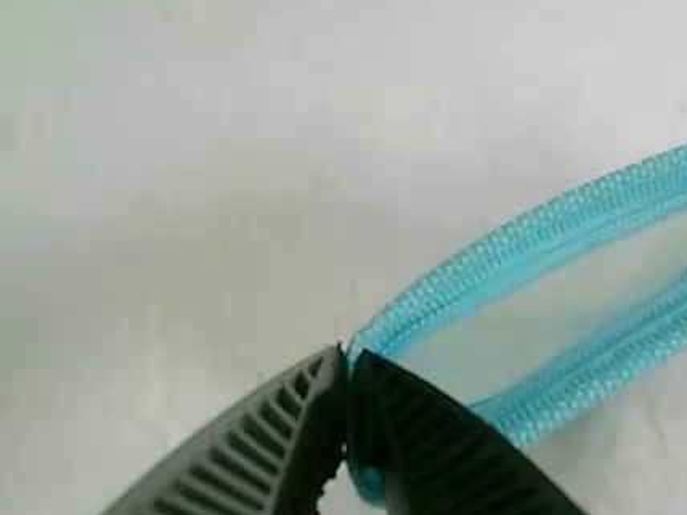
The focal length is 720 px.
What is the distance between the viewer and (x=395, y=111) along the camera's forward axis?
36.1 cm

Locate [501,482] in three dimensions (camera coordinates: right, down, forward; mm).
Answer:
(21, 30, 98)

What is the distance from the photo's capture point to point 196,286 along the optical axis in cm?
34.0

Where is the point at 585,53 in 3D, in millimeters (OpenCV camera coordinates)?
(124, -105, 363)

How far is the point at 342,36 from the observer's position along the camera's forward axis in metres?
0.376

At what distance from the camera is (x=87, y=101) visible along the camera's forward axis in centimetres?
37.3

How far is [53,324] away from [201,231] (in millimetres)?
77

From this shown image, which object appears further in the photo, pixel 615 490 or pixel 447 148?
pixel 447 148

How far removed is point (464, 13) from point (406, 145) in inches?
3.27

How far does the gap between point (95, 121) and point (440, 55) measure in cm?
17.8

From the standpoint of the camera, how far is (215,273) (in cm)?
34.1

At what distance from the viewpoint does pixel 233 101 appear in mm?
368

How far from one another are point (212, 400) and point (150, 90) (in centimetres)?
16.1

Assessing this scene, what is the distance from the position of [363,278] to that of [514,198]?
3.24 inches

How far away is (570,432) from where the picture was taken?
31.3 centimetres

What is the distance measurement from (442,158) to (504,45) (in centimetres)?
7.3

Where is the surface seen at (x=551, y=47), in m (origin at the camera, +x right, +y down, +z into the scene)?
(0.108, -0.109, 0.366)

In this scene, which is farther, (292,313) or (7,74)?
(7,74)

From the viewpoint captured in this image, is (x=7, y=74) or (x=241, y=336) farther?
(x=7, y=74)

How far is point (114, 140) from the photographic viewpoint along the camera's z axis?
366mm

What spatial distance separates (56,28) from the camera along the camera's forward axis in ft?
1.272
